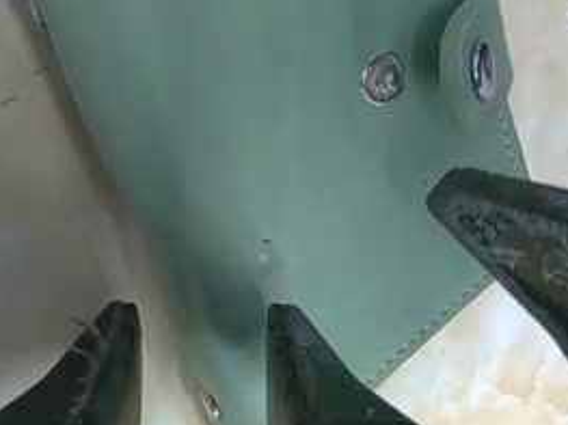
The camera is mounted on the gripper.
The distance from the camera to pixel (184, 264) is 6 inches.
Between pixel (150, 357) and pixel (130, 339), the lens is nearest to pixel (130, 339).
The Euclidean distance from pixel (281, 283) to pixel (469, 87) measures 2 inches.
Pixel (281, 283) lies at roughly 6 inches from the camera.
From where the picture was taken, pixel (469, 87) is about 6 inches away.
The scene depth at pixel (5, 3) is 5 inches.
